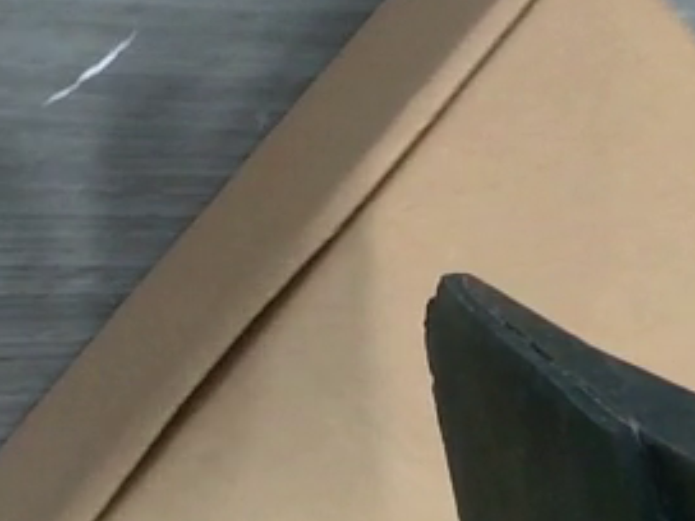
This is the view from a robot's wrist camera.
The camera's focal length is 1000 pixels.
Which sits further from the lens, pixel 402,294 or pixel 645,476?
pixel 402,294
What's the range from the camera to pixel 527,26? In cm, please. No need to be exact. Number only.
18
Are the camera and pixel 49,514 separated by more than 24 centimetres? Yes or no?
no
